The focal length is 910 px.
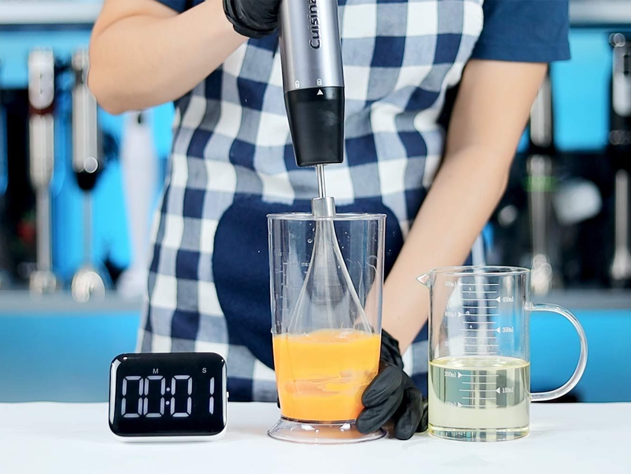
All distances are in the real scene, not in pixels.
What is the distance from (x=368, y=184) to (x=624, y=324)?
1.05 m

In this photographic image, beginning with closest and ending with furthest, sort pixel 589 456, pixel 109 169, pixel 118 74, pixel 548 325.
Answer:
pixel 589 456 < pixel 118 74 < pixel 548 325 < pixel 109 169

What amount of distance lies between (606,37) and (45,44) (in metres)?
1.43

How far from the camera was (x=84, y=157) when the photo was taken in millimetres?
2076

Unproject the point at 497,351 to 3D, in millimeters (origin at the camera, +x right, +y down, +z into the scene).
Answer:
(142, 89, 712)

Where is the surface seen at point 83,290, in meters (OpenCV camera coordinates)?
(-0.52, 0.12, 2.07)

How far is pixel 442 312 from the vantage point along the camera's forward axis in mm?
719

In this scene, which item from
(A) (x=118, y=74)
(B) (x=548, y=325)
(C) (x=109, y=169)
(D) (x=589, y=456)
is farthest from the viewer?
(C) (x=109, y=169)

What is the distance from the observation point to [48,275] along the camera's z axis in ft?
6.98

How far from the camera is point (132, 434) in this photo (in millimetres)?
712

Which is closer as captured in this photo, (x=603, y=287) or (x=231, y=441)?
(x=231, y=441)

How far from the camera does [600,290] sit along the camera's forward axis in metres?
2.02

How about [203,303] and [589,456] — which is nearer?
[589,456]

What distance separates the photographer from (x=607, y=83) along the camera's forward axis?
226cm

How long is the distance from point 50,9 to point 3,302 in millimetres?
698

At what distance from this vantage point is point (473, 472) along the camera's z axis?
61 centimetres

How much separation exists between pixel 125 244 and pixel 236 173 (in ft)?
4.17

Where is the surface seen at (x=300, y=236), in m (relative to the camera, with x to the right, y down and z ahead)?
(-0.01, 0.00, 0.71)

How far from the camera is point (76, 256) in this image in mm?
2361

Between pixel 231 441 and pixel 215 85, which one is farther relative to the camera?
pixel 215 85

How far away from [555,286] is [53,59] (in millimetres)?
1257

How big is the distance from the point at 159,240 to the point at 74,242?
1257 millimetres

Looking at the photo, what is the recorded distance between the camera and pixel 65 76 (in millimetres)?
2136
